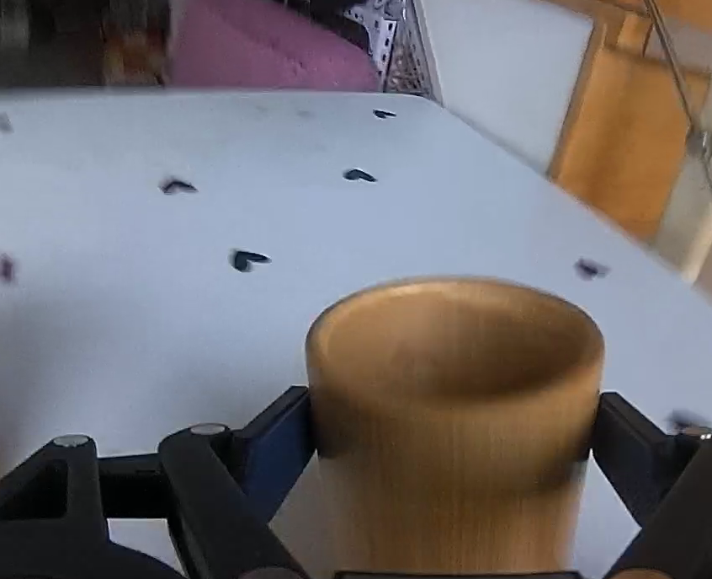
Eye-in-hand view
Find a white table and give the pixel.
(x=205, y=229)
Based on this photo, what's the distance between the spot at (x=518, y=142) and the spot at (x=236, y=312) in mm? Use a full sentence.
The spot at (x=518, y=142) and the spot at (x=236, y=312) are 429 mm apart.
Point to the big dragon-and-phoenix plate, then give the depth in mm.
This photo doesn't show any big dragon-and-phoenix plate.
